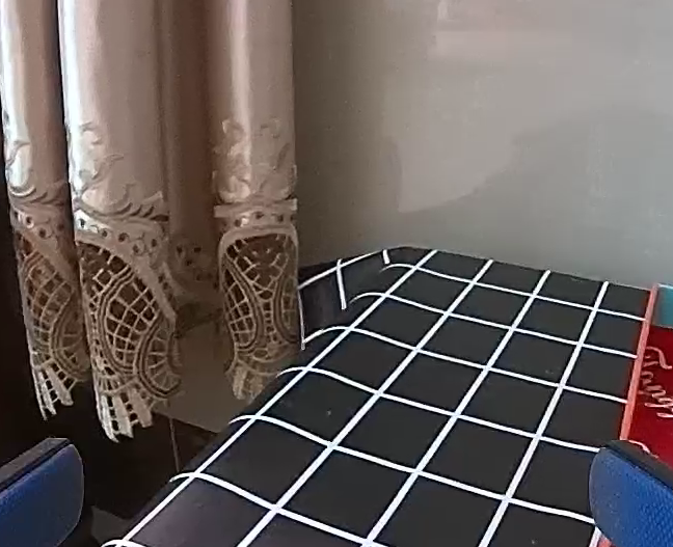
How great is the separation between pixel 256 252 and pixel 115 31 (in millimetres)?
188

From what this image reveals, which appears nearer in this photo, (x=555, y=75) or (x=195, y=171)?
(x=555, y=75)

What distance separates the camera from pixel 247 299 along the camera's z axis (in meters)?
0.571

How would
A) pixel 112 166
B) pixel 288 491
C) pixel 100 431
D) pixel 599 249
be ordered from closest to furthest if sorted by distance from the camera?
pixel 288 491 < pixel 112 166 < pixel 599 249 < pixel 100 431

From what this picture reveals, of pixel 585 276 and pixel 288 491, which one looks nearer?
pixel 288 491

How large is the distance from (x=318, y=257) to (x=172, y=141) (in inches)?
6.61

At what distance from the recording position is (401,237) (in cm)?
59.8

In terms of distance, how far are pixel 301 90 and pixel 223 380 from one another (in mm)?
241

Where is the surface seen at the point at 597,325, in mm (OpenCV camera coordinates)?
(152, 31, 434)

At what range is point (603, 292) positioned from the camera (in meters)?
0.473

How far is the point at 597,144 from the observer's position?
1.663 ft

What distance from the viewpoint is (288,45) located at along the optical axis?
51.9 cm

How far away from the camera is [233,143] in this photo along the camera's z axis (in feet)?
1.748

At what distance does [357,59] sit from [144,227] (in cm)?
20.1

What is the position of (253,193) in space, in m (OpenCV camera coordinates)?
(-0.058, -0.056, 0.544)

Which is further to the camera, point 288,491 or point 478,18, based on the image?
point 478,18

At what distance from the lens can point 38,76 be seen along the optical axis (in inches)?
18.66

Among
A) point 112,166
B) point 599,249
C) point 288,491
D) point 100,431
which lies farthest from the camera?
point 100,431

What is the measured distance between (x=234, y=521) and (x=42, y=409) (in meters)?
0.351

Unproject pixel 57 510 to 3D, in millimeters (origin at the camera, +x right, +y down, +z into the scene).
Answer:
(-46, 39, 119)

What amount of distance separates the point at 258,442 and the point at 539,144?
310 millimetres

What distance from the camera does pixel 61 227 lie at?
1.688ft

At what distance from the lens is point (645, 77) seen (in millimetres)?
476
